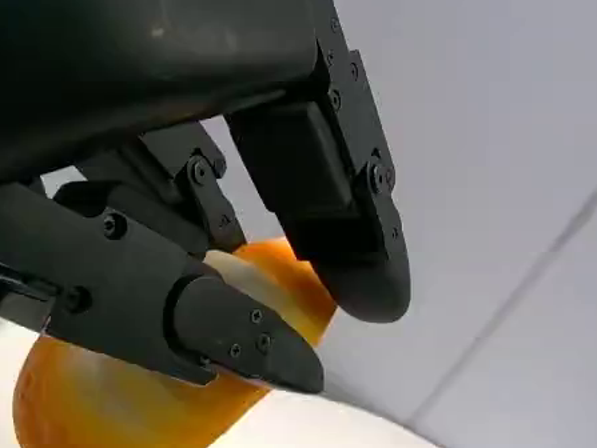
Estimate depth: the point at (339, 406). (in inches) 17.8 in.
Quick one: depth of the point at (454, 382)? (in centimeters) 46.3 cm.
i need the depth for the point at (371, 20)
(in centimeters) 39.5 cm.
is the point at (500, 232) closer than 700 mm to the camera Yep.
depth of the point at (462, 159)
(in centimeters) 41.0 cm.
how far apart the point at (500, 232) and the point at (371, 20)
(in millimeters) 198 mm.
